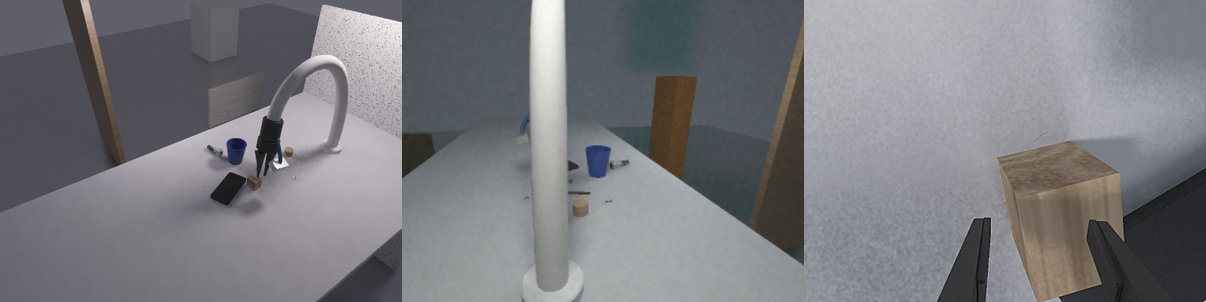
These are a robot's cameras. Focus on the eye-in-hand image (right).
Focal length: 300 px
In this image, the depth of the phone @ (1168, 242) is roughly 157mm.
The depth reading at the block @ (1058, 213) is 99mm.
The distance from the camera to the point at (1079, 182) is 98mm.
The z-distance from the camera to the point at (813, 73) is 112mm.
